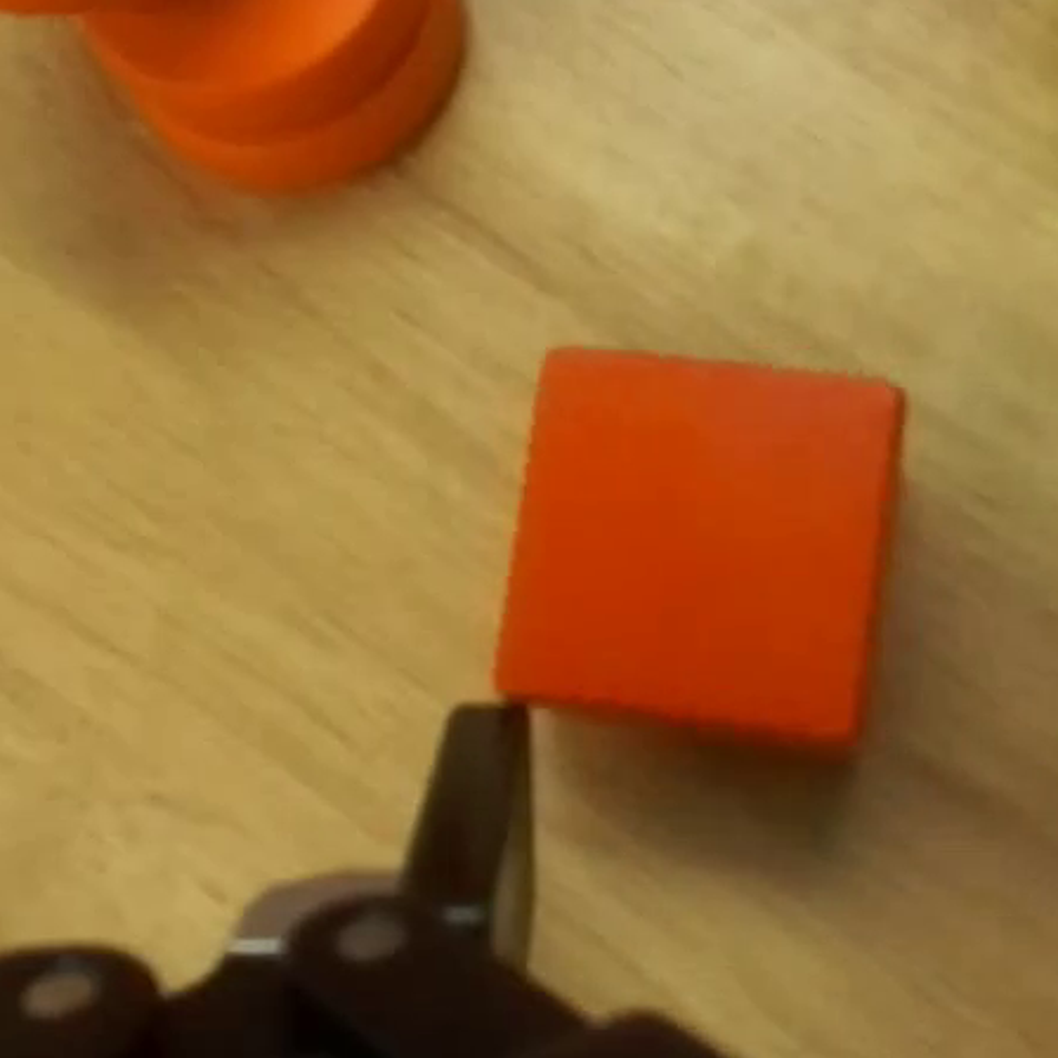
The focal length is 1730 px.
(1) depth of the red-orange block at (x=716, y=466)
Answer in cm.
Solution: 14.9 centimeters.
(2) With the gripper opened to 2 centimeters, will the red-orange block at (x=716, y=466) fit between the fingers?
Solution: Nope.
